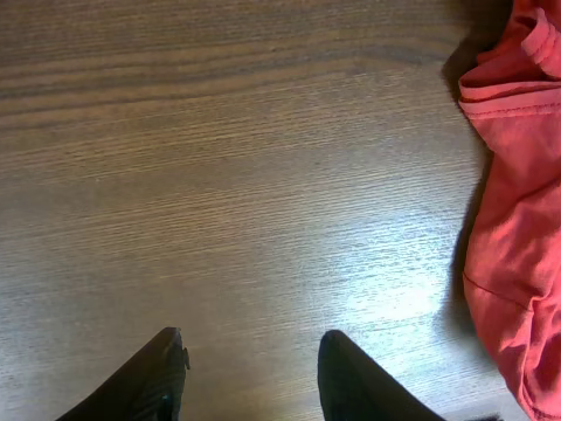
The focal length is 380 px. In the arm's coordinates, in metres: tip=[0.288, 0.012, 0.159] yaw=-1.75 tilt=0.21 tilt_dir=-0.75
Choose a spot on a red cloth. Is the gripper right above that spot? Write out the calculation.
Red cloth: at (546, 85)
Where the gripper would land: (223, 197)
Offset right in the image ≈ 0.181 m
Offset up in the image ≈ 0.073 m
Image right, in the arm's axes = (cos(yaw), sin(yaw)) = (cos(-1.75), sin(-1.75)) = (-0.178, -0.984)
Image up, in the arm's axes = (-sin(yaw), cos(yaw)) = (0.984, -0.178)
Move = offset right · image right + offset up · image up = 0.181 · (-0.178, -0.984) + 0.073 · (0.984, -0.178) = (0.040, -0.191) m
Target = tip + move = (0.288, 0.012) + (0.040, -0.191) = (0.328, -0.179) m
Distance to move = √(0.040² + (-0.191)²) = 0.195 m
Lined up (within 0.02 m)? 0.195 ≥ 0.02, so no
